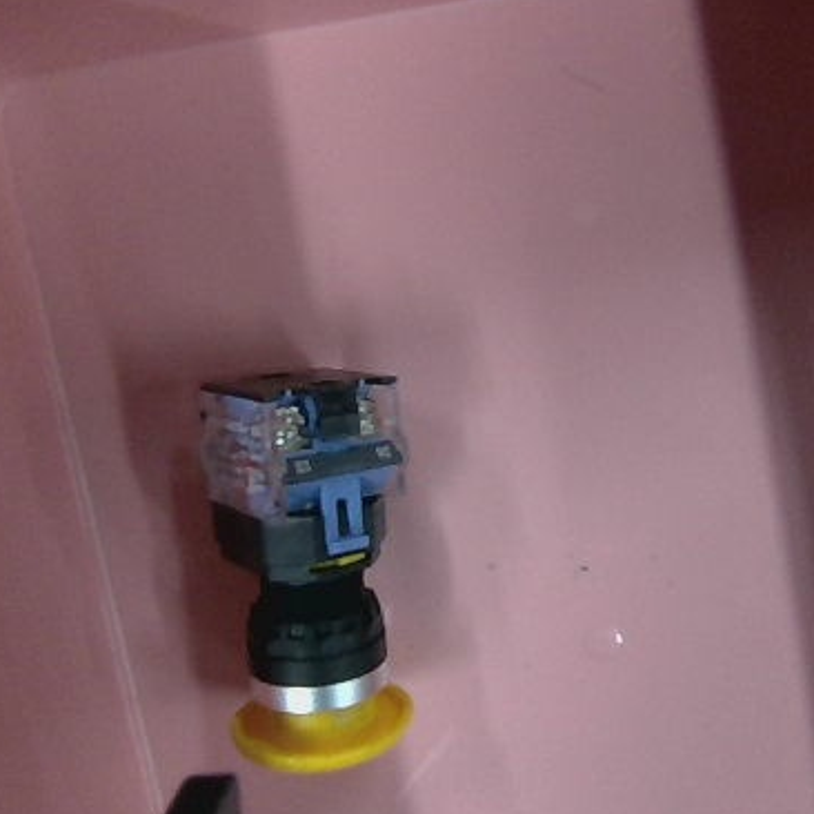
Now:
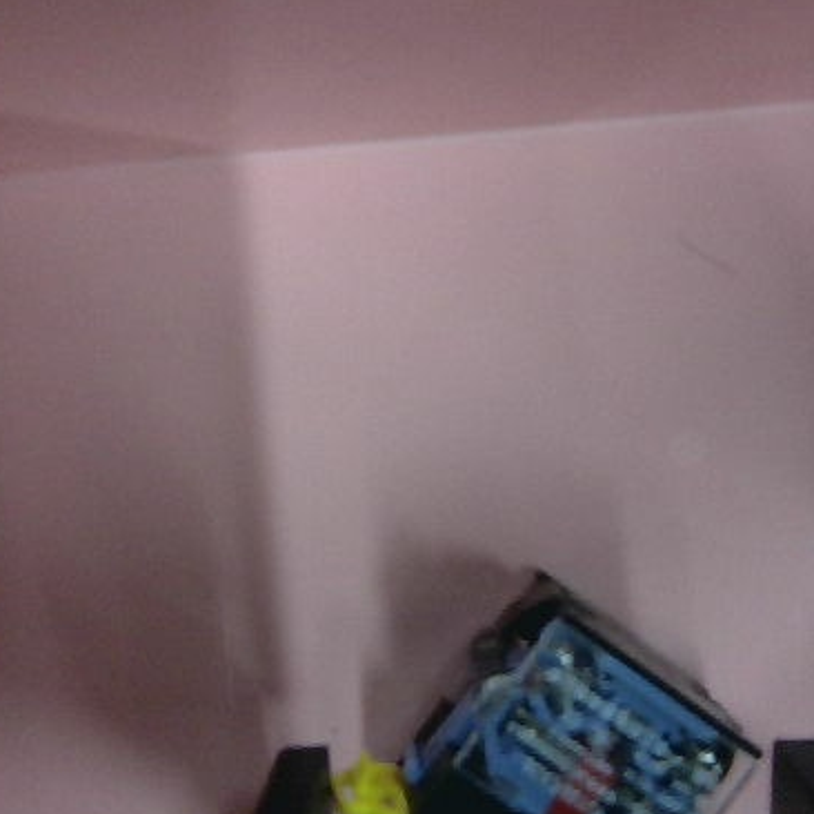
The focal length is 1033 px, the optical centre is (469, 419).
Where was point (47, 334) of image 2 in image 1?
[143, 174]
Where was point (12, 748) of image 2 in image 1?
[145, 467]
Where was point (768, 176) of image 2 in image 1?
[619, 24]
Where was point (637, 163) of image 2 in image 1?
[531, 22]
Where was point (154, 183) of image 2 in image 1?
[207, 63]
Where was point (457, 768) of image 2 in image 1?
moved
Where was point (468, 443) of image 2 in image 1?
[437, 224]
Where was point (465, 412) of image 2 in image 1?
[434, 203]
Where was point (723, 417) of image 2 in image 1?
[606, 190]
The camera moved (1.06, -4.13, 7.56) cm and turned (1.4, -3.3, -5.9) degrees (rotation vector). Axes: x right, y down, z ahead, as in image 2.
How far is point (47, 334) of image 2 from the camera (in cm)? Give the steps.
In image 1: (143, 174)
Lens distortion: small
Without the rotation = (143, 174) rotated by (-1.4, 3.3, 5.9) degrees = (234, 176)
Parallax in x = 234 - 47 = 187 px
Pixels from centre = 234 - 469 = -235 px
Depth = (focal length · move right - pixels from centre · move ahead) / parallax = (1033 · 1.06 - (-235) · 7.56) / 187 = (1094.98 - (-1776.6)) / 187 = 2871.58 / 187 = 15.4 cm
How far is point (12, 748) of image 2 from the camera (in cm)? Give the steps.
In image 1: (145, 467)
Lens distortion: small
Without the rotation = (145, 467) rotated by (-1.4, 3.3, 5.9) degrees = (204, 461)
Parallax in y = 461 - 748 = -287 px
Pixels from centre = 461 - 419 = 42 px
Depth = (focal length · move down - pixels from centre · move ahead) / parallax = (1033 · (-4.13) - 42 · 7.56) / (-287) = (-4266.29 - 317.52) / (-287) = -4583.81 / (-287) = 16.0 cm
